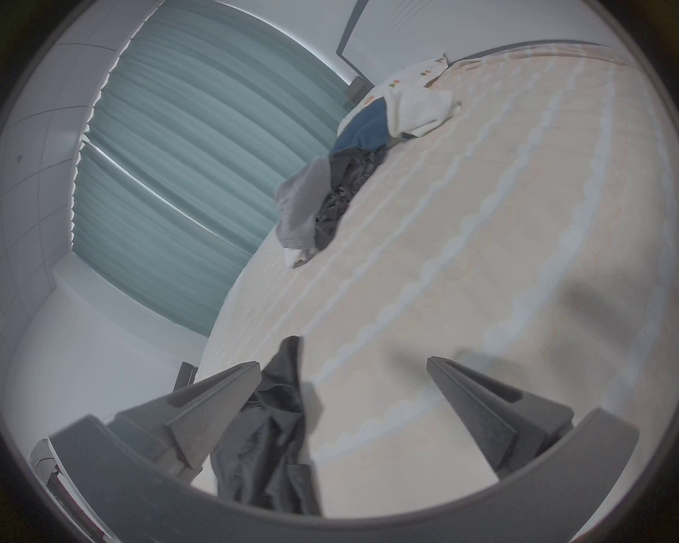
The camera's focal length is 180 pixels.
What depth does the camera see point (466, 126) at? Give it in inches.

7.6 in

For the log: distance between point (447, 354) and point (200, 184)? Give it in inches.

73.3 in

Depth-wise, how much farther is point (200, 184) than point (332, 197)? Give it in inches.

34.1 in

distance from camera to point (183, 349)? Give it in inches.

73.8 in

